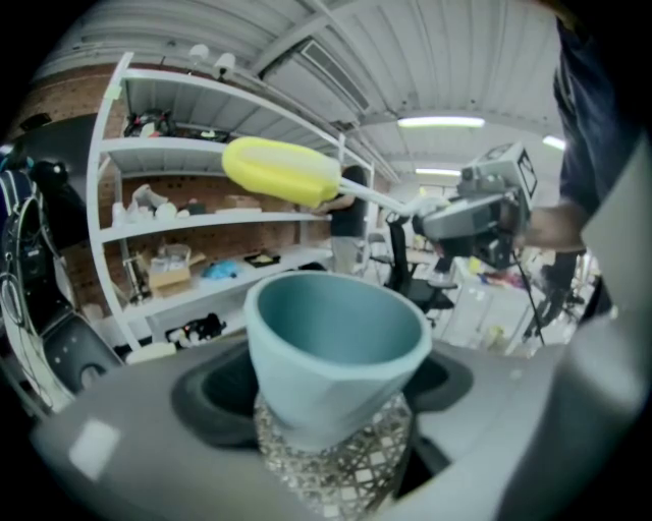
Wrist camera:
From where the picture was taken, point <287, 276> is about 0.091 m away.
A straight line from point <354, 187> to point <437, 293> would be 1.091 m long.
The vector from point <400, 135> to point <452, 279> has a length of 2.982 m.
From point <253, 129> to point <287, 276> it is 1.678 m.
